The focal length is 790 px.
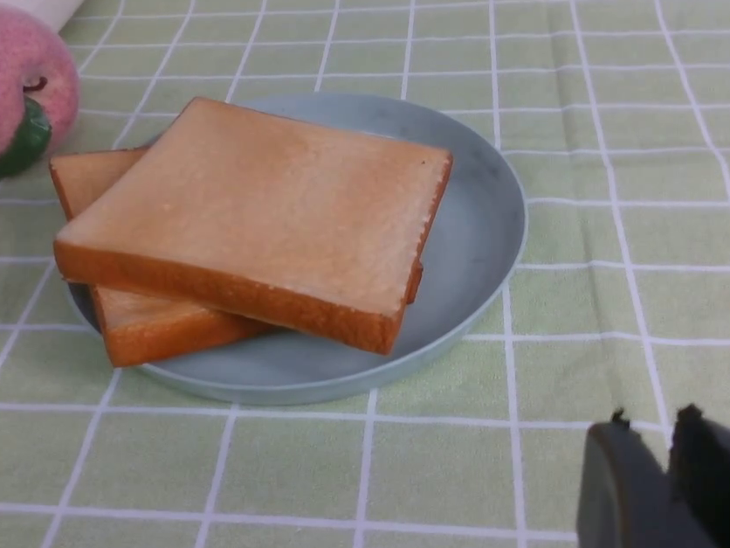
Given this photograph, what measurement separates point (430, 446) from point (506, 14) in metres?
0.318

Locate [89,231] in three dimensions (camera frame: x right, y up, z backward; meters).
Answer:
(-0.094, 0.015, -0.268)

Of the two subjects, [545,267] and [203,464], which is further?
[545,267]

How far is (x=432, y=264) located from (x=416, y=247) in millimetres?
42

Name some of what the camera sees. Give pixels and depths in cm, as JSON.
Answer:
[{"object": "plate", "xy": [472, 239], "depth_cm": 32.8}, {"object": "bread", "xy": [263, 214], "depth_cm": 28.7}]

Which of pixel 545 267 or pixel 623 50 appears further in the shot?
pixel 623 50

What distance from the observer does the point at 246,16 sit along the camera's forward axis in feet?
1.678

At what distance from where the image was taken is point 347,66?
454 mm

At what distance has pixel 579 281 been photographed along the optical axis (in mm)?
313

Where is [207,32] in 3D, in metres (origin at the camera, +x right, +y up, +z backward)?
(-0.099, 0.151, -0.498)

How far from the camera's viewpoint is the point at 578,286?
312 millimetres

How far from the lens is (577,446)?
10.15 inches

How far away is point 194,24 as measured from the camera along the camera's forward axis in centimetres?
50.9

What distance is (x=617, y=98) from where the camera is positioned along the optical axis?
409 mm

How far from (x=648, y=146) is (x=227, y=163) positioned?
0.651 ft

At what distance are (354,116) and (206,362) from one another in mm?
159

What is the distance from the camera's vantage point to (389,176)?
31.2 cm
